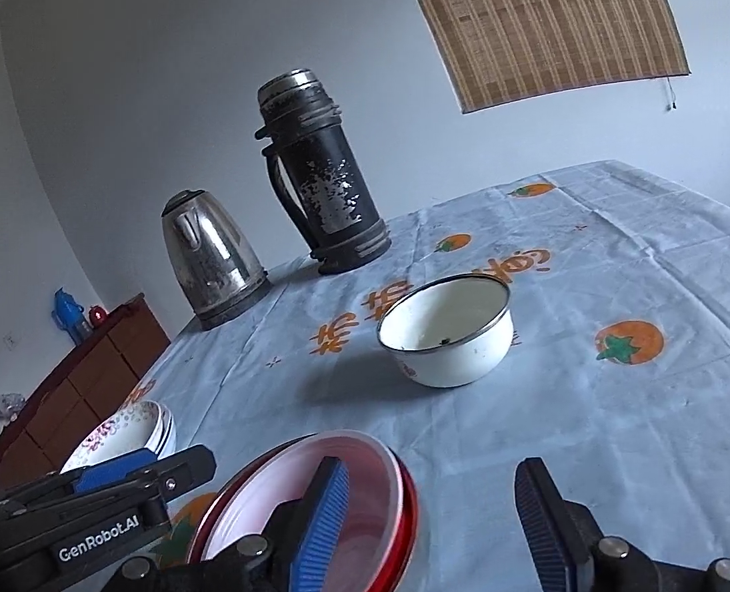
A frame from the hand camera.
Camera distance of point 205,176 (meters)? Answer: 2.007 meters.
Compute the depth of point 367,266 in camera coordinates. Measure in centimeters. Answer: 64.0 centimeters.
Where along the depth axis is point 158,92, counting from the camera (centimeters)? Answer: 182.5 centimeters.
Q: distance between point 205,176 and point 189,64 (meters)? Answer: 0.633 meters.
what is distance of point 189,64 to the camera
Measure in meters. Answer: 1.741 meters.
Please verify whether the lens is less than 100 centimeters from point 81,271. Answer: No.
